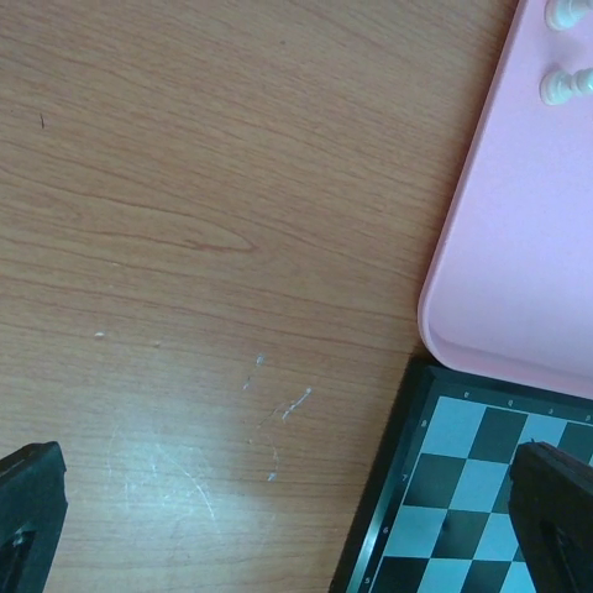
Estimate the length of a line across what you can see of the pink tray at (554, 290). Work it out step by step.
Real size ≈ 19.1 cm
Edge pixels: (551, 31), (551, 388)
Size in the image = 388 − 31 = 357 px
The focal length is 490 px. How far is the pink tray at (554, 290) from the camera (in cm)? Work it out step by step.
Depth = focal length × real size / size in the image = 490 × 19.1 / 357 = 26.2 cm
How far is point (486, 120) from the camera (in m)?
0.233
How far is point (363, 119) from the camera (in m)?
0.223
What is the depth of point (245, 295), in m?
0.224
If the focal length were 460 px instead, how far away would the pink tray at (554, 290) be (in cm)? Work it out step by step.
Depth = focal length × real size / size in the image = 460 × 19.1 / 357 = 24.6 cm
